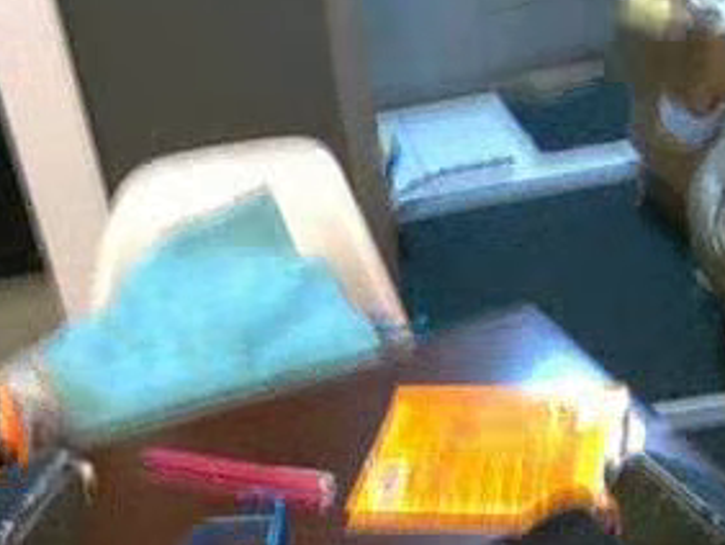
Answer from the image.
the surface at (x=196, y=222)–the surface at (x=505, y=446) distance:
57 cm
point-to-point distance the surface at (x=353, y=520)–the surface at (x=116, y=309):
46 cm
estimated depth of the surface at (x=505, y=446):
57 cm
